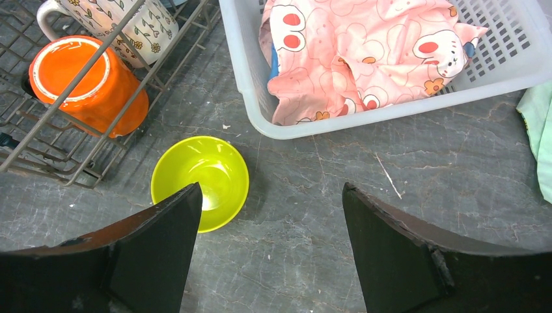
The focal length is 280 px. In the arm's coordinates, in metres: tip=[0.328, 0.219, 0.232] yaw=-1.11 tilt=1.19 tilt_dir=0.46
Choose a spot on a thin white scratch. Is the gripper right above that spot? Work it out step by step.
Thin white scratch: at (376, 153)
Spot straight below the gripper: (274, 222)
Gap right in the picture ≈ 0.141 m
Gap up in the picture ≈ 0.091 m
Picture right, in the arm's axes = (cos(yaw), sin(yaw)) = (cos(-1.11), sin(-1.11)) = (0.445, -0.896)
Picture up, in the arm's axes = (-sin(yaw), cos(yaw)) = (0.896, 0.445)
Move = gap right * picture right + gap up * picture up = 0.141 * (0.445, -0.896) + 0.091 * (0.896, 0.445) = (0.144, -0.086) m
Goal = tip + move = (0.328, 0.219) + (0.144, -0.086) = (0.472, 0.133) m
Distance to move = sqrt(0.144^2 + (-0.086)^2) = 0.168 m
Lined up (within 0.02 m)? 0.168 >= 0.02, so no
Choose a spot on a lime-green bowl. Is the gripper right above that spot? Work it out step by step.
Lime-green bowl: at (202, 160)
Spot straight below the gripper: (274, 222)
Gap right in the picture ≈ -0.093 m
Gap up in the picture ≈ 0.078 m
Picture right, in the arm's axes = (cos(yaw), sin(yaw)) = (cos(-1.11), sin(-1.11)) = (0.445, -0.896)
Picture up, in the arm's axes = (-sin(yaw), cos(yaw)) = (0.896, 0.445)
Move = gap right * picture right + gap up * picture up = -0.093 * (0.445, -0.896) + 0.078 * (0.896, 0.445) = (0.029, 0.118) m
Goal = tip + move = (0.328, 0.219) + (0.029, 0.118) = (0.357, 0.337) m
Distance to move = sqrt(0.029^2 + 0.118^2) = 0.122 m
Lined up (within 0.02 m)? 0.122 >= 0.02, so no
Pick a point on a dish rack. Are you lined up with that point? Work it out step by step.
Dish rack: at (56, 145)
Spot straight below the gripper: (274, 222)
Gap right in the picture ≈ -0.304 m
Gap up in the picture ≈ 0.106 m
Picture right, in the arm's axes = (cos(yaw), sin(yaw)) = (cos(-1.11), sin(-1.11)) = (0.445, -0.896)
Picture up, in the arm's axes = (-sin(yaw), cos(yaw)) = (0.896, 0.445)
Move = gap right * picture right + gap up * picture up = -0.304 * (0.445, -0.896) + 0.106 * (0.896, 0.445) = (-0.040, 0.320) m
Goal = tip + move = (0.328, 0.219) + (-0.040, 0.320) = (0.288, 0.539) m
Distance to move = sqrt((-0.040)^2 + 0.320^2) = 0.322 m
Lined up (within 0.02 m)? 0.322 >= 0.02, so no
